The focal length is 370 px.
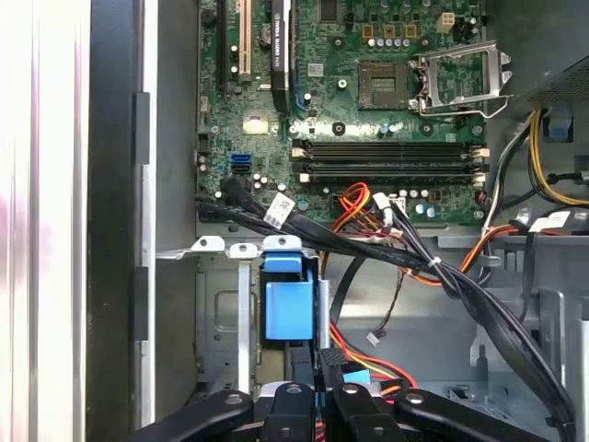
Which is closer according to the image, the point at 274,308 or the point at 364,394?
the point at 364,394

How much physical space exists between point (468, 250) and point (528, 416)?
13.0 cm

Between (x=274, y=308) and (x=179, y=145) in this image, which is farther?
(x=179, y=145)

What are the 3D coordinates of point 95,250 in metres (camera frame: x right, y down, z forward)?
(-0.083, 0.011, 0.152)

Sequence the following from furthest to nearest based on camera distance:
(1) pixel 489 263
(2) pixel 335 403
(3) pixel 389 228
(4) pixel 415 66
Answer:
(4) pixel 415 66
(1) pixel 489 263
(3) pixel 389 228
(2) pixel 335 403

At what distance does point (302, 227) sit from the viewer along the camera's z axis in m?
0.238

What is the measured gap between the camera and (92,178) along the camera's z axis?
0.153 metres

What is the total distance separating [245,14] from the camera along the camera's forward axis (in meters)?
0.304

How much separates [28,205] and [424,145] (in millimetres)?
356

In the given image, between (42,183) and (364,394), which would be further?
(42,183)

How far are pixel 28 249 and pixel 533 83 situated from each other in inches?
17.21

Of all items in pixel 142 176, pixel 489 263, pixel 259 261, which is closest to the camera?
pixel 142 176

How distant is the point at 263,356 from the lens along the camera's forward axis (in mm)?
172

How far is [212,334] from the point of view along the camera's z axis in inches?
12.64

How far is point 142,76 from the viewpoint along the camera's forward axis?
0.159m

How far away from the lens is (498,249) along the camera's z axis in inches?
11.24

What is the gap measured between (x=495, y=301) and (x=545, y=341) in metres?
0.114

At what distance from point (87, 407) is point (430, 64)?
1.085ft

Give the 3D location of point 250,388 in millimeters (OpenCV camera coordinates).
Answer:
(-20, 77, 172)

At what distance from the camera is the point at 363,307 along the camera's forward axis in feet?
1.066

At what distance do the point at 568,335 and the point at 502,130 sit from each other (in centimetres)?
18.3

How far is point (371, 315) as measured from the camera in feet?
1.065

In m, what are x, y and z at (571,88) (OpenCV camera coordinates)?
(0.199, -0.097, 0.258)
